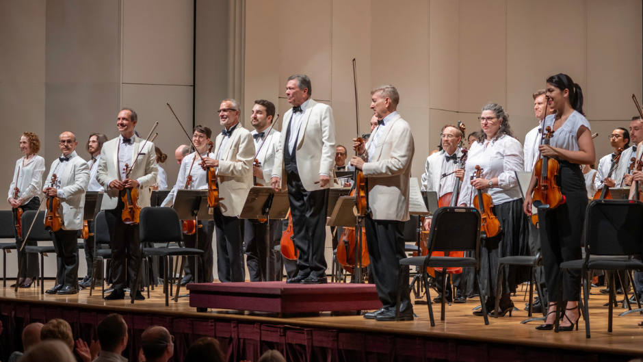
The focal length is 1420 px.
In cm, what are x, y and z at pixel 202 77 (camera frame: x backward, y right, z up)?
(-1884, -157, 137)

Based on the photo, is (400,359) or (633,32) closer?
(400,359)

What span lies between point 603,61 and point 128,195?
11745 mm

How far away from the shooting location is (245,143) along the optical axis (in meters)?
12.3

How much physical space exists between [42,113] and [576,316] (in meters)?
11.8

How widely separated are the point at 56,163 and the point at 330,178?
588cm

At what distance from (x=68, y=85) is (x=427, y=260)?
10.8 meters

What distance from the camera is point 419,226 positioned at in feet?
44.3

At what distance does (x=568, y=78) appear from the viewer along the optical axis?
827cm

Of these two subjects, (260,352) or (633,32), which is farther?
(633,32)

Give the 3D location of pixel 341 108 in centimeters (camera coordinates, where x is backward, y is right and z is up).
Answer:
(-1933, 27, 98)

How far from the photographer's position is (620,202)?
785 cm

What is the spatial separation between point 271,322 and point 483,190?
228cm

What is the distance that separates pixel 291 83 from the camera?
32.4ft

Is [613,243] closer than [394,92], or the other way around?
[613,243]

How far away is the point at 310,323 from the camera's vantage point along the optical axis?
8633mm

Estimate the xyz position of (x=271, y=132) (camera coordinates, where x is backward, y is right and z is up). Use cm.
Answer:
(-1352, -48, 46)

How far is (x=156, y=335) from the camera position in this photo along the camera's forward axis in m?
6.04

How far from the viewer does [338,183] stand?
15.6 metres

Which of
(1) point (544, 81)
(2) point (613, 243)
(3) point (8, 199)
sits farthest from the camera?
(1) point (544, 81)

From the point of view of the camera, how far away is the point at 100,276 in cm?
1664

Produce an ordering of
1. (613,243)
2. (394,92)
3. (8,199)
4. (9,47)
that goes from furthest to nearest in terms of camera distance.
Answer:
(9,47) > (8,199) > (394,92) > (613,243)

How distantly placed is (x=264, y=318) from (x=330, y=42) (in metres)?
10.2
